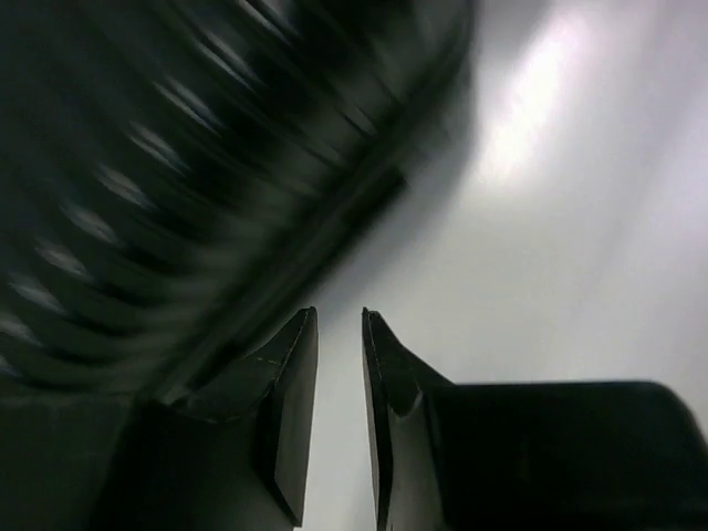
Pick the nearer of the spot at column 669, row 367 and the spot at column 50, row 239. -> The spot at column 50, row 239
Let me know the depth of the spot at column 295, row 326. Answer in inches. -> 5.0 inches
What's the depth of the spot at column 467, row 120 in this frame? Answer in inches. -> 12.8 inches
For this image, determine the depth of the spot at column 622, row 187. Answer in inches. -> 11.7 inches
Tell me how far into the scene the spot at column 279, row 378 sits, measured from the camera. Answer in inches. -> 3.6 inches
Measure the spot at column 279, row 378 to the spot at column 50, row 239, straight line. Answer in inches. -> 5.4 inches
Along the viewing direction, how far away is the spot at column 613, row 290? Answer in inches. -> 11.8 inches
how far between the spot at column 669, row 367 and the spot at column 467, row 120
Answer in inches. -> 8.8 inches
